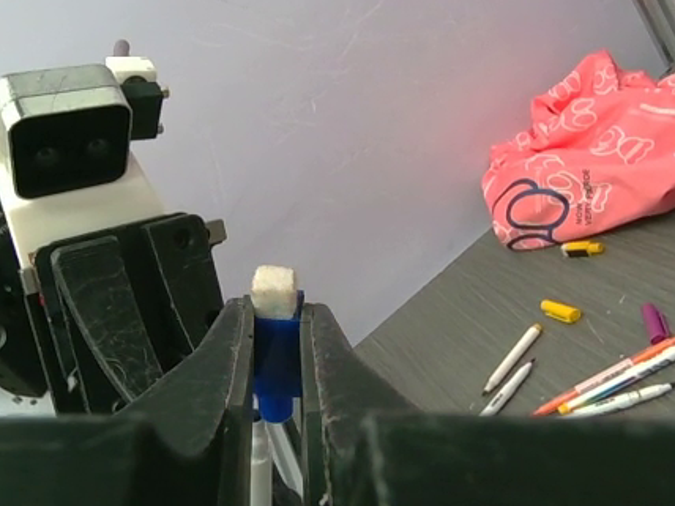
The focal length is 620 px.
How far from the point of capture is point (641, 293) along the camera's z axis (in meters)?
0.57

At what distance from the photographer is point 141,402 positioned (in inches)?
3.33

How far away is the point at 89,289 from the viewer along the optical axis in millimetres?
202

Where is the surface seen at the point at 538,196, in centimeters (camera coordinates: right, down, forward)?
(21.4, -6.1, 68.1)

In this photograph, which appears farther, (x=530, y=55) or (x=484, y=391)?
(x=530, y=55)

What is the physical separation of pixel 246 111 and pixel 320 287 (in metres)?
0.25

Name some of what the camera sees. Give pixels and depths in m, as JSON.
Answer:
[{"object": "pink bag", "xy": [628, 145], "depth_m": 0.642}]

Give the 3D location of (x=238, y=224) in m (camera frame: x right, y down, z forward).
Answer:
(-0.124, -0.036, 0.770)

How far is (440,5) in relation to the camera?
768 millimetres

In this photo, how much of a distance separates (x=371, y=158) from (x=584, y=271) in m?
0.29

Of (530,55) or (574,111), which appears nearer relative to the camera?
(574,111)

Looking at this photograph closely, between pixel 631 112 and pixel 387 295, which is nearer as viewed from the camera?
pixel 631 112

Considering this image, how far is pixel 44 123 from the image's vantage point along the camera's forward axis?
19.7cm

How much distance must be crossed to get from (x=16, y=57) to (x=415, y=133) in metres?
0.48

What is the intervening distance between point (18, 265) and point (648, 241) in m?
0.55

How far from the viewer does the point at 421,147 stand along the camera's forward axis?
2.670 feet

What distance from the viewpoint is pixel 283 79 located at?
0.74 meters

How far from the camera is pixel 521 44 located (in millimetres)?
815
